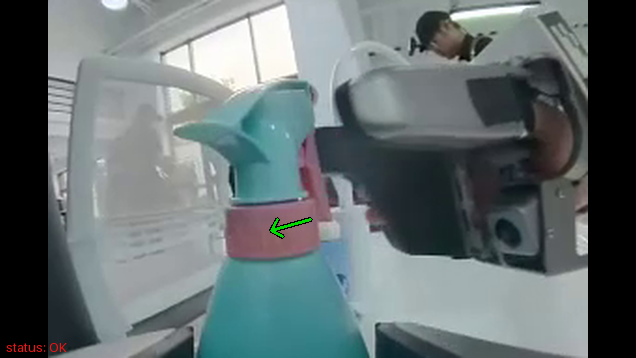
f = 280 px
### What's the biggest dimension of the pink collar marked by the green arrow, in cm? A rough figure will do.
3

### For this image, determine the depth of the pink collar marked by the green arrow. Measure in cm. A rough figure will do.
8

